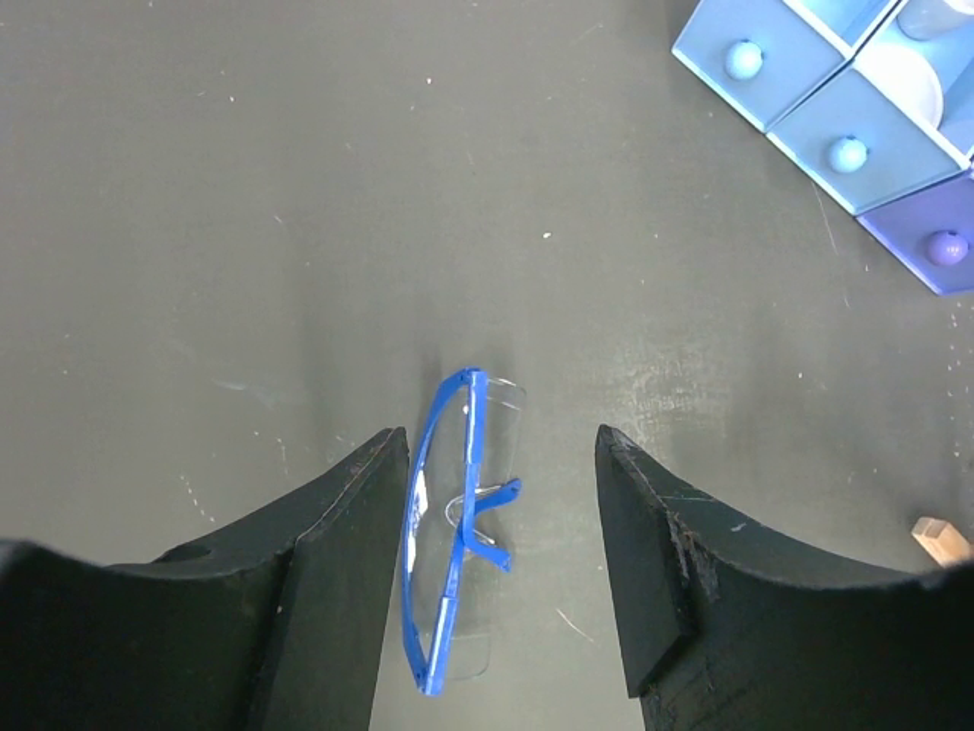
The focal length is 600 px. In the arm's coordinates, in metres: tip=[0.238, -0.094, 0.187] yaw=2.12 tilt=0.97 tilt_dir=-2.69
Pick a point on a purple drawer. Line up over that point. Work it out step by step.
Purple drawer: at (924, 227)
Spot straight below the gripper: (463, 432)
Offset right in the image ≈ 0.253 m
Offset up in the image ≈ 0.111 m
Image right, in the arm's axes = (cos(yaw), sin(yaw)) = (cos(2.12), sin(2.12)) = (-0.522, 0.853)
Image up, in the arm's axes = (-sin(yaw), cos(yaw)) = (-0.853, -0.522)
Move = offset right × image right + offset up × image up = 0.253 × (-0.522, 0.853) + 0.111 × (-0.853, -0.522) = (-0.227, 0.158) m
Target = tip + move = (0.238, -0.094) + (-0.227, 0.158) = (0.011, 0.064) m
Distance to move = √((-0.227)² + 0.158²) = 0.277 m
Already lined up (within 0.02 m)? 0.277 ≥ 0.02, so no
